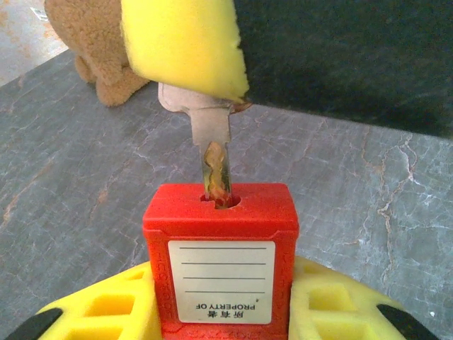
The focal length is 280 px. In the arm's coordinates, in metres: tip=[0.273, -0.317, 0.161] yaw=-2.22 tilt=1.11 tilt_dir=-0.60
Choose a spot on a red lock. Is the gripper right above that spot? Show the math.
Red lock: at (222, 263)
Going straight down, the gripper lands at: (226, 273)
Error right in the picture ≈ 0.003 m
Error up in the picture ≈ -0.005 m (measured parallel to the ground, though from here the point appears above the landing spot)
Picture right, in the arm's axes = (cos(yaw), sin(yaw)) = (cos(-2.22), sin(-2.22)) = (-0.605, -0.797)
Picture up, in the arm's axes = (-sin(yaw), cos(yaw)) = (0.797, -0.605)
Move = error right · picture right + error up · picture up = 0.003 · (-0.605, -0.797) + (-0.005) · (0.797, -0.605) = (-0.006, 0.001) m
Target = tip + move = (0.273, -0.317) + (-0.006, 0.001) = (0.267, -0.316) m
Length of the move = √((-0.006)² + 0.001²) = 0.006 m
Lined up (within 0.02 m)? 0.006 < 0.02, so yes
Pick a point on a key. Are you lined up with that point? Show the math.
Key: at (208, 112)
Going straight down, the gripper lands at: (226, 273)
Error right in the picture ≈ 0.002 m
Error up in the picture ≈ 0.023 m
Picture right, in the arm's axes = (cos(yaw), sin(yaw)) = (cos(-2.22), sin(-2.22)) = (-0.605, -0.797)
Picture up, in the arm's axes = (-sin(yaw), cos(yaw)) = (0.797, -0.605)
Move = error right · picture right + error up · picture up = 0.002 · (-0.605, -0.797) + 0.023 · (0.797, -0.605) = (0.017, -0.016) m
Target = tip + move = (0.273, -0.317) + (0.017, -0.016) = (0.290, -0.333) m
Length of the move = √(0.017² + (-0.016)²) = 0.023 m
Lined up (within 0.02 m)? 0.023 ≥ 0.02, so no
